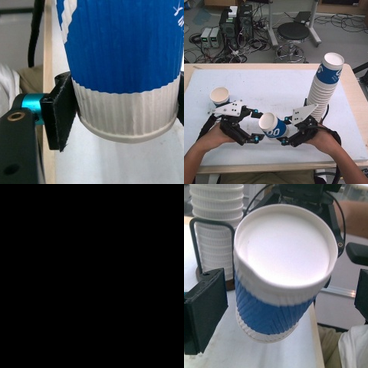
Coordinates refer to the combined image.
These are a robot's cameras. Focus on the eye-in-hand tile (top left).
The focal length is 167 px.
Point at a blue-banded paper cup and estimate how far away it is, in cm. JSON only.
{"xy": [125, 57], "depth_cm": 6.7}
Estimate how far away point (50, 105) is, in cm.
7.5
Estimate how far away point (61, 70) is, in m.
0.244
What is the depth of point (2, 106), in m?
0.251
